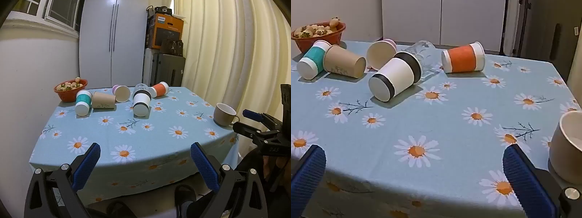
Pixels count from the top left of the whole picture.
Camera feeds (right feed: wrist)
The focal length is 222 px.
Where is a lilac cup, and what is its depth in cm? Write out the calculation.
Location: (381, 53)
Edges: (366, 64), (392, 41)
Size in the image = √((392 − 366)² + (64 − 41)²) = 35 px
Physical size ≈ 8.5 cm
Depth = focal length × physical size ÷ size in the image = 222 × 8.5 ÷ 35 = 53.9 cm
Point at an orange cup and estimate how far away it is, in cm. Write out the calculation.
Location: (463, 57)
Edges: (441, 60), (484, 56)
Size in the image = √((484 − 441)² + (60 − 56)²) = 43 px
Physical size ≈ 10.3 cm
Depth = focal length × physical size ÷ size in the image = 222 × 10.3 ÷ 43 = 53.2 cm
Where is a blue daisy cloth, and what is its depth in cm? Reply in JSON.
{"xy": [433, 128], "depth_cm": 35.1}
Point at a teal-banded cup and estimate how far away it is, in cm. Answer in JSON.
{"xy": [313, 62], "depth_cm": 48.4}
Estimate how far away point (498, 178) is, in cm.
25.7
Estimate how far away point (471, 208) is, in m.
0.228
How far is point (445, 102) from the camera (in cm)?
42.0
